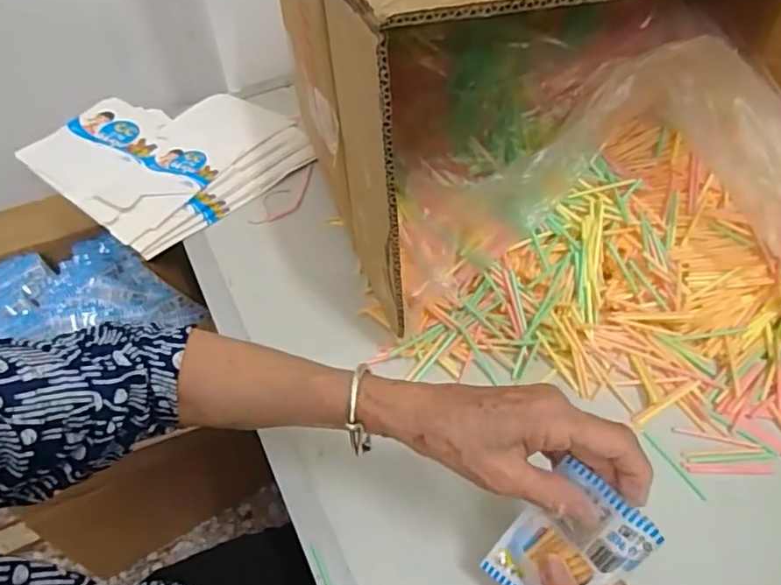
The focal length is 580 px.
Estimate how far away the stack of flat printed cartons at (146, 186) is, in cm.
71.8
